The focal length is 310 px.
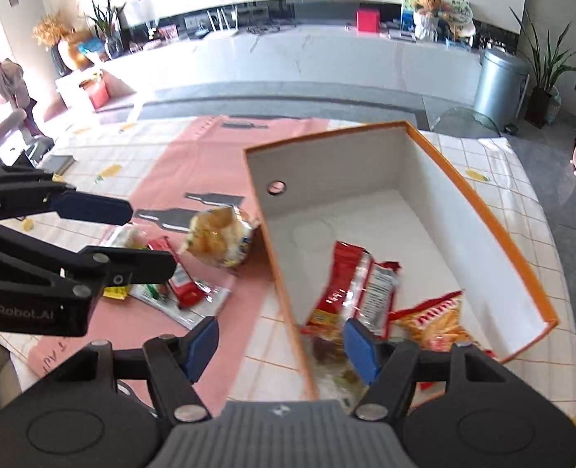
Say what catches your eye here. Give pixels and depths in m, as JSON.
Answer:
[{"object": "orange-yellow noodle packet", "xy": [439, 324], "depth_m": 0.259}, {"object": "red snack packet", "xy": [349, 291], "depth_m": 0.328}, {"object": "long white counter", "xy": [287, 52], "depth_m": 1.547}, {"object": "open orange box", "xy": [449, 224], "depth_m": 0.336}, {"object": "metal bin", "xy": [497, 85], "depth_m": 1.137}, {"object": "pale yellow chip bag", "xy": [221, 237], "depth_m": 0.349}]

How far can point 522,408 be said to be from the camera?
0.046 meters

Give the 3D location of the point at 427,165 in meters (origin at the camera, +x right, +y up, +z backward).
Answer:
(0.172, 0.087, -0.350)

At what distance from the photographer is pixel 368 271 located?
0.335m

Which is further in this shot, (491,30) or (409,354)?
(491,30)

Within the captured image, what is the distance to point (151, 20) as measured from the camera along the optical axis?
171.3 cm

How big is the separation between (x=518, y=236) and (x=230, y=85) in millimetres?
1813

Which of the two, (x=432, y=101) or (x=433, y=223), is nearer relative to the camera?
(x=433, y=223)

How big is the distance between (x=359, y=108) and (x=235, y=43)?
83.3 cm

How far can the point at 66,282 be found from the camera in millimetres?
97

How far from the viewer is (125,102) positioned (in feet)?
6.230

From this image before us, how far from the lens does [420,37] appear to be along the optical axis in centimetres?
135.6

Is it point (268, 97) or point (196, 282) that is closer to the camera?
point (196, 282)

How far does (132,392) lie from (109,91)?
2.471 metres

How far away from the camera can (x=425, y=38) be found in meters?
1.347

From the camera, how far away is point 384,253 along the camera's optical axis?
379mm

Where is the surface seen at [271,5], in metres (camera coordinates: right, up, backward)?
(-0.097, 1.451, -1.557)

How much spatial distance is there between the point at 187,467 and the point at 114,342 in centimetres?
35.8
